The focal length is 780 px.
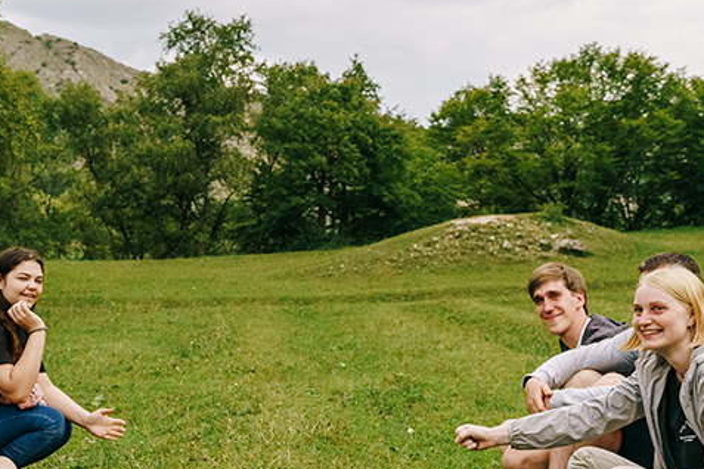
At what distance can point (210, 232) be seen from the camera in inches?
2337

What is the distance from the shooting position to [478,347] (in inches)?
582

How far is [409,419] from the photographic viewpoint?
9.60 meters

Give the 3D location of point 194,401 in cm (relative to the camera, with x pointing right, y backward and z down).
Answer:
(-213, -1023, 225)

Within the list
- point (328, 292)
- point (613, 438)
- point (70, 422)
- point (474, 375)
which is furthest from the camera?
point (328, 292)

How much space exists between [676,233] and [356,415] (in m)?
38.1

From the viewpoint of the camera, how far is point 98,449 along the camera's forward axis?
7992mm

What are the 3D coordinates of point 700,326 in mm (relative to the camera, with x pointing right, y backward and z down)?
(2004, -4720, 541)

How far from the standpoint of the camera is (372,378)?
12.0 metres

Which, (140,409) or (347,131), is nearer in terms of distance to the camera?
(140,409)

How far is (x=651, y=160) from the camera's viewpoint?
55.6 meters

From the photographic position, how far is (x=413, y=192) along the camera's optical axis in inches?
2257

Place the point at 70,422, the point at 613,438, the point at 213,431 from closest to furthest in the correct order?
the point at 613,438
the point at 70,422
the point at 213,431

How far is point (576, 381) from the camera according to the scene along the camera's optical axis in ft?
19.6

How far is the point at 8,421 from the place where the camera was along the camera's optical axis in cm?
607

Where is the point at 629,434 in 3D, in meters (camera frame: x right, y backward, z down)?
(1.89, -5.53, 1.38)

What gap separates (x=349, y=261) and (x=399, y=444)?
82.8 ft

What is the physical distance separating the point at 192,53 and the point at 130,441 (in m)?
51.4

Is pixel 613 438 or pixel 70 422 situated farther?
pixel 70 422

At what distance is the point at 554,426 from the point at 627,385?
0.54 m

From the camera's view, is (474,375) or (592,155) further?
(592,155)

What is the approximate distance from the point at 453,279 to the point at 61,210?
133 ft

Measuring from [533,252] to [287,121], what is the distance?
86.9ft
